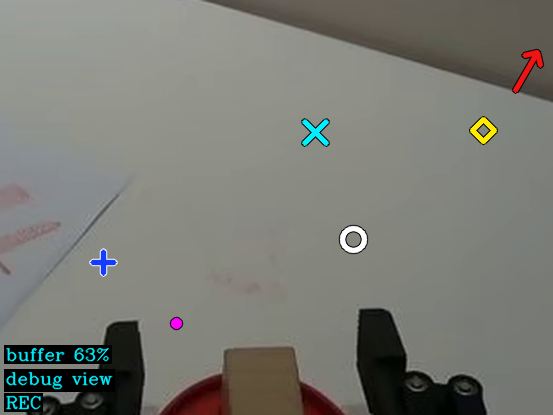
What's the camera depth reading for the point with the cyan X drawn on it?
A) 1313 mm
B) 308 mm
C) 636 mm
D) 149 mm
B) 308 mm
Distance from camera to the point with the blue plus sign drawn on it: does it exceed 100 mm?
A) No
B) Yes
B) Yes
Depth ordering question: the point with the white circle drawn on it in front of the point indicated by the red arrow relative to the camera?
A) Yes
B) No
A) Yes
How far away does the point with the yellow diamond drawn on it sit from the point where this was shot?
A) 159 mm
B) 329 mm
B) 329 mm
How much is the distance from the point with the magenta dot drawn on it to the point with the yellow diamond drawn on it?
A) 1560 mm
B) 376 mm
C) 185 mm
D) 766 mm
C) 185 mm
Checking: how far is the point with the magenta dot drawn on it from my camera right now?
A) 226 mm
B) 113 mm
A) 226 mm
